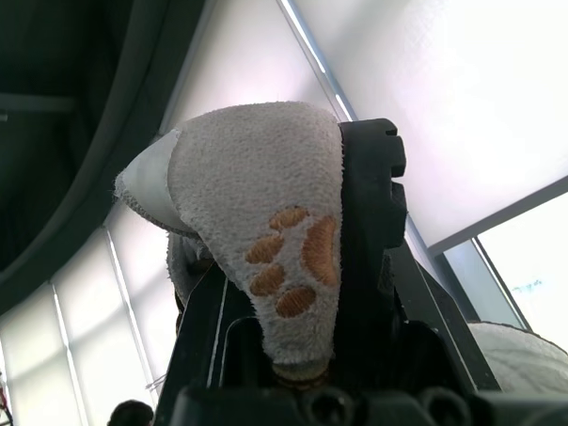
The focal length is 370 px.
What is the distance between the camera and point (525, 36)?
0.803m

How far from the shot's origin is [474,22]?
0.870 metres

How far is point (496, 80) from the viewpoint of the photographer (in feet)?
2.847

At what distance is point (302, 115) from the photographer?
62mm

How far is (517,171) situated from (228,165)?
1.000 m

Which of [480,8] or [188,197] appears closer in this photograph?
[188,197]

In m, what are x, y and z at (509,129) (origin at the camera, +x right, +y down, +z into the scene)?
(0.538, -0.200, 0.869)

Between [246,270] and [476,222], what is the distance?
102.1 centimetres

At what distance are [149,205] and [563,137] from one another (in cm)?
97.0

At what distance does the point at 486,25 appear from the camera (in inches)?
33.67

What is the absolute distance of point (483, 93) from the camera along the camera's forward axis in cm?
88.9

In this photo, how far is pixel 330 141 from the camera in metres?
0.060

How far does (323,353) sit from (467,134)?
39.30 inches

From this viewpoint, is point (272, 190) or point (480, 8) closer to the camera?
point (272, 190)

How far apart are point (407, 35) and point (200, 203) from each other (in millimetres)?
1044

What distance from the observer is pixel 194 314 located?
0.058m

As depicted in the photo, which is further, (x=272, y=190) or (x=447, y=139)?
(x=447, y=139)

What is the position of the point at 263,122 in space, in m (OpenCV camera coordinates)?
(-0.004, -0.016, 0.066)

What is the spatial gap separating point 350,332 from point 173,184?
0.041m

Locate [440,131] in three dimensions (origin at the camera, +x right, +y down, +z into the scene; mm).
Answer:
(404, -212, 945)

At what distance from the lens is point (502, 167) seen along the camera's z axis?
0.897 metres
